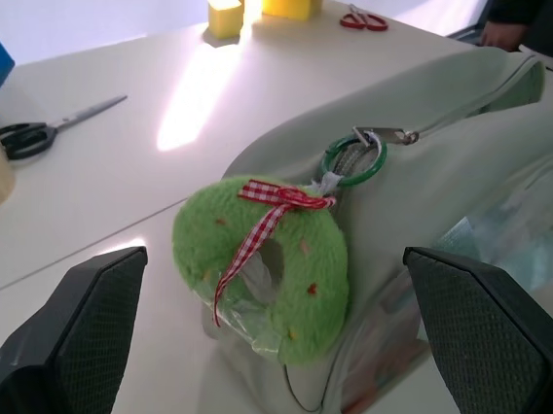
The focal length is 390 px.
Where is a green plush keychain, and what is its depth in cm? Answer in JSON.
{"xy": [238, 217], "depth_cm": 13.3}
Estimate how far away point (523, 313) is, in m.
0.07
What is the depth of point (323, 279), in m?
0.12
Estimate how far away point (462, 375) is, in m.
0.08
